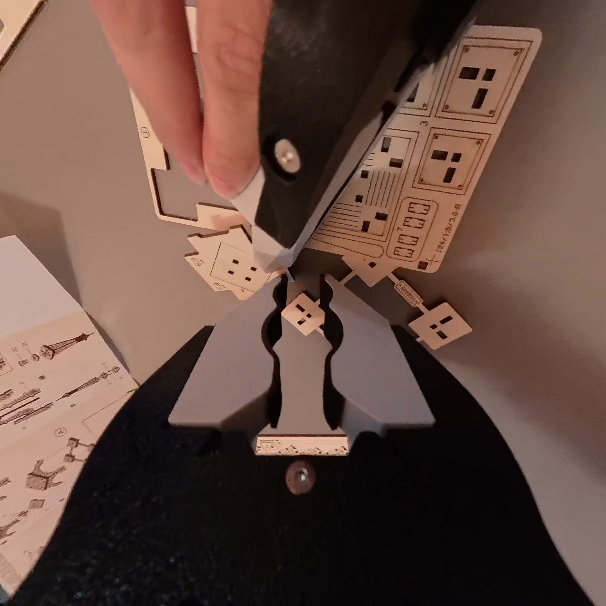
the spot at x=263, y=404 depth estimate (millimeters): 69
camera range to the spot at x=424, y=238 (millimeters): 128
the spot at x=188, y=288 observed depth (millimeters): 185
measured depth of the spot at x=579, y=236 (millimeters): 116
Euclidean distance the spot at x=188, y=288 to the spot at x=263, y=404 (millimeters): 142
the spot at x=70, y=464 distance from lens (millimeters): 245
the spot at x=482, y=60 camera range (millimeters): 93
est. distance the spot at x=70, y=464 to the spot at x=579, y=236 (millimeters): 417
